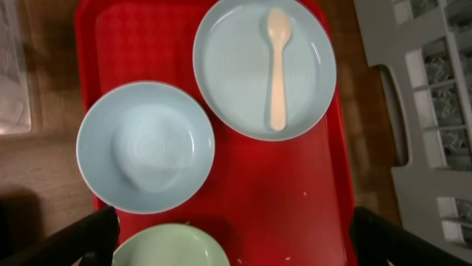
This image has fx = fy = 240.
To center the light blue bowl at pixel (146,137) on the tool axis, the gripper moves 0.097 meters left and 0.046 meters down.
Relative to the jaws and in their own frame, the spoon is 0.055 meters right, 0.058 meters up and 0.263 meters forward.
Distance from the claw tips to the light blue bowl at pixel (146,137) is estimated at 0.193 meters.
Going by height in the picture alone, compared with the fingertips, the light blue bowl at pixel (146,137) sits higher.
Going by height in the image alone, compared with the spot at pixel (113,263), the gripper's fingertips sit higher.
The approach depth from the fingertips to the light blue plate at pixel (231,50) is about 0.236 meters.
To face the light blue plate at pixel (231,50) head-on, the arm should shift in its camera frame up.
